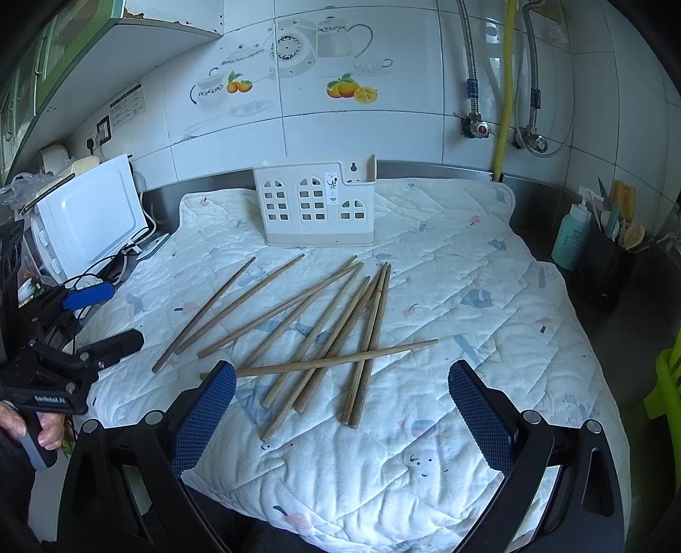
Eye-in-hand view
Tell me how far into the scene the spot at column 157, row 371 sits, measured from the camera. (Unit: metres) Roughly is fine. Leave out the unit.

0.24

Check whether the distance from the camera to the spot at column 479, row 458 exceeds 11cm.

Yes

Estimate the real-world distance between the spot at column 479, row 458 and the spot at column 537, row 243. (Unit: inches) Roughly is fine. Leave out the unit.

19

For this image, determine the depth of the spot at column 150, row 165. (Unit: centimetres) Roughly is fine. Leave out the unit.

54

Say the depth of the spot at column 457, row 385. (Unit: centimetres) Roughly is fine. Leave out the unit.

10

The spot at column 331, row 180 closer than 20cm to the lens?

No

